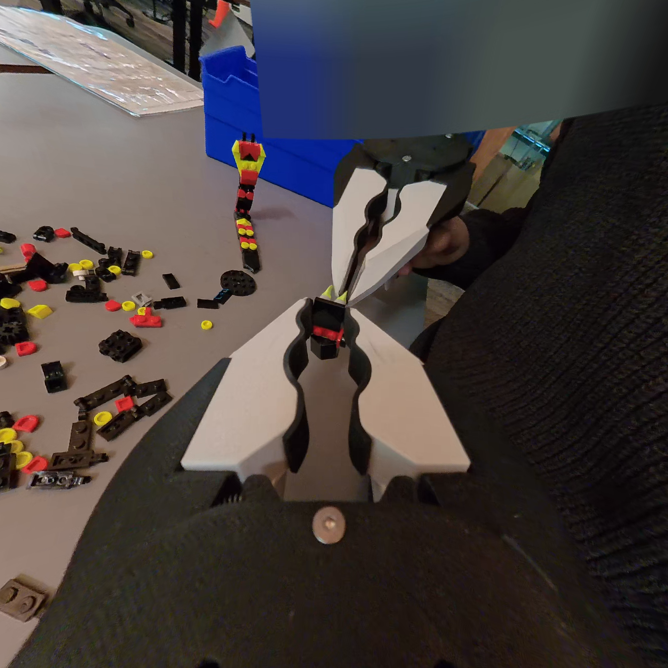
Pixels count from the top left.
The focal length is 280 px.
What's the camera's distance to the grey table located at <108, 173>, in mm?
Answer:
293 millimetres
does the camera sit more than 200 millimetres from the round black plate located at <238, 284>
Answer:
yes
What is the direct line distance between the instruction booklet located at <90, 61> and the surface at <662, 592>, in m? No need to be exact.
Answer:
0.78 metres
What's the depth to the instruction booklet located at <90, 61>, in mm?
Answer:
433 millimetres
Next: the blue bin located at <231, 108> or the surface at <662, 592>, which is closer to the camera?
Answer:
the surface at <662, 592>
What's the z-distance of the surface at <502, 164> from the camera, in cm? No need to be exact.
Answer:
387 centimetres
